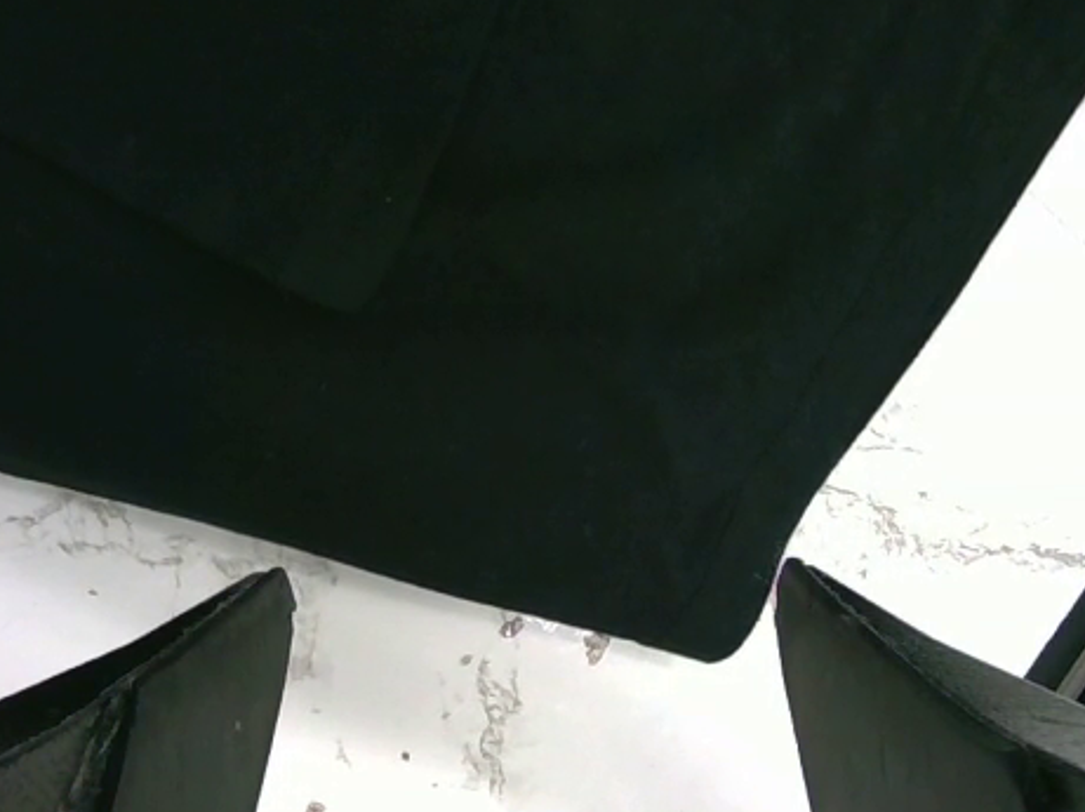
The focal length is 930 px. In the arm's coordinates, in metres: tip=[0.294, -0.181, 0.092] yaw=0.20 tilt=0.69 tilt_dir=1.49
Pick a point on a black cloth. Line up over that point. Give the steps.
Black cloth: at (471, 253)
Where the gripper would land: (462, 479)
Error right in the picture ≈ 0.004 m
Error up in the picture ≈ 0.053 m
Picture right, in the arm's axes = (cos(yaw), sin(yaw)) = (cos(0.20), sin(0.20)) = (0.980, 0.199)
Picture up, in the arm's axes = (-sin(yaw), cos(yaw)) = (-0.199, 0.980)
Move = error right · picture right + error up · picture up = 0.004 · (0.980, 0.199) + 0.053 · (-0.199, 0.980) = (-0.007, 0.053) m
New position = tip + move = (0.294, -0.181) + (-0.007, 0.053) = (0.287, -0.128) m
Distance to move = √((-0.007)² + 0.053²) = 0.053 m
Lined up before moving (within 0.02 m)? 0.053 ≥ 0.02, so no
